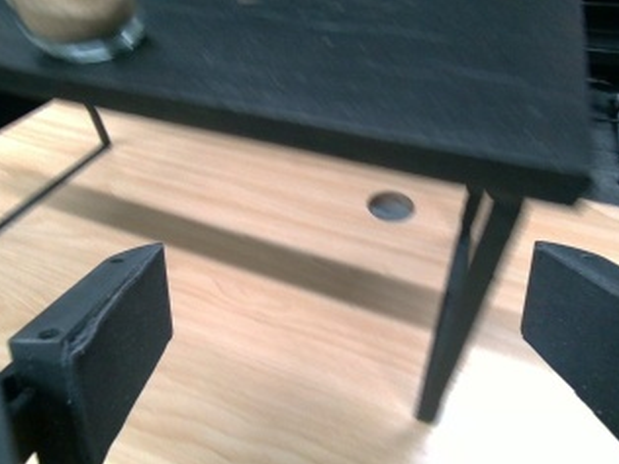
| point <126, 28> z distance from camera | 211 mm |
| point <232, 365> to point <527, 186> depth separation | 171 mm |
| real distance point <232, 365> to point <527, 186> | 241 mm |
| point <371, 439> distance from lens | 271 mm |
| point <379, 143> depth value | 150 mm |
